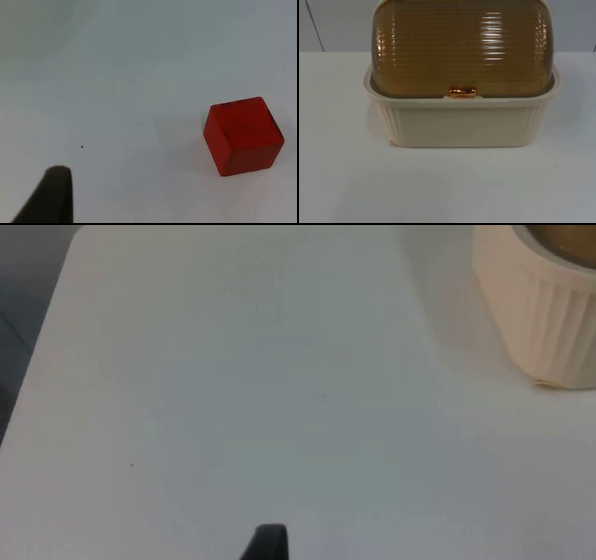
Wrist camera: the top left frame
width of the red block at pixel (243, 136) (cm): 7
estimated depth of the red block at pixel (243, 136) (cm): 37
